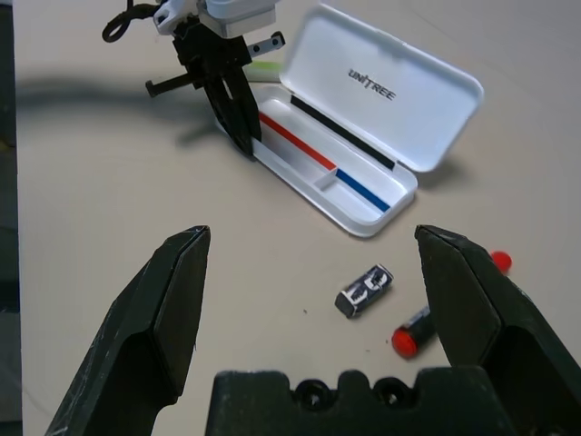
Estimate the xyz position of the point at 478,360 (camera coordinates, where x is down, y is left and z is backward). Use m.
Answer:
(0.032, -0.044, -0.081)

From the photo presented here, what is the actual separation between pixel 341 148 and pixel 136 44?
0.963 ft

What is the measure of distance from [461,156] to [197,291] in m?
0.346

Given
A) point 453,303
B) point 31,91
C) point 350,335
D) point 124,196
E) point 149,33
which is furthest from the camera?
point 149,33

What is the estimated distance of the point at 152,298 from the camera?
81 millimetres

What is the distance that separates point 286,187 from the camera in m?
0.313

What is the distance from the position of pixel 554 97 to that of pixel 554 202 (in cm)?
22.7

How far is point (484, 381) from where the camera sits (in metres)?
0.060

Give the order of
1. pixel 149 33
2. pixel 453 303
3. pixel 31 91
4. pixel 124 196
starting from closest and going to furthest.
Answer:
pixel 453 303 < pixel 124 196 < pixel 31 91 < pixel 149 33

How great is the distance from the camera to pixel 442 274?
0.101 m

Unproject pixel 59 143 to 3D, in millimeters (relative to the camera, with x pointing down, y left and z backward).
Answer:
(-68, 203, -319)

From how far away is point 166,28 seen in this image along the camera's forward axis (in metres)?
0.297

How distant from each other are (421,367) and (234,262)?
14.2 centimetres

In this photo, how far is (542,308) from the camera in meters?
0.263

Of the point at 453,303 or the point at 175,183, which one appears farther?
the point at 175,183

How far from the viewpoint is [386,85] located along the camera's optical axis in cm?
32.6

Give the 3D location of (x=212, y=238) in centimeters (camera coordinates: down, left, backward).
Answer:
(1.5, 5.4, -27.0)

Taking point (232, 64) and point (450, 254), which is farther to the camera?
point (232, 64)

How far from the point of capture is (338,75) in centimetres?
35.1

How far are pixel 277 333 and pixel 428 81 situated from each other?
0.242 m

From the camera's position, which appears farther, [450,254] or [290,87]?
[290,87]

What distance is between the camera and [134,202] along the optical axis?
286 mm

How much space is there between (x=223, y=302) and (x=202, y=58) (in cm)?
20.8
